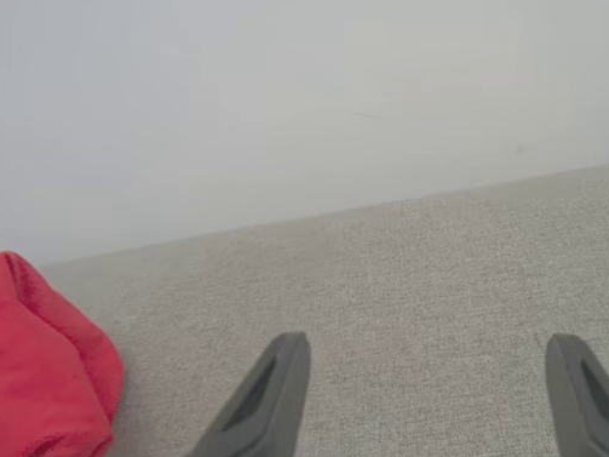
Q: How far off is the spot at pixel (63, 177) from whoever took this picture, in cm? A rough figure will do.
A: 64cm
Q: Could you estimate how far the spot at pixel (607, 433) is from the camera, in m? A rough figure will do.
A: 0.08m
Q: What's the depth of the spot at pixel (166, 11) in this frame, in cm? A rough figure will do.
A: 56cm
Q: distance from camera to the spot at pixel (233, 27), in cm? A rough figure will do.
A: 56cm
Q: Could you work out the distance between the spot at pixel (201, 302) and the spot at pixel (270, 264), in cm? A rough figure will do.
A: 5cm
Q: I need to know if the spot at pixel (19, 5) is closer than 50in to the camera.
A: yes
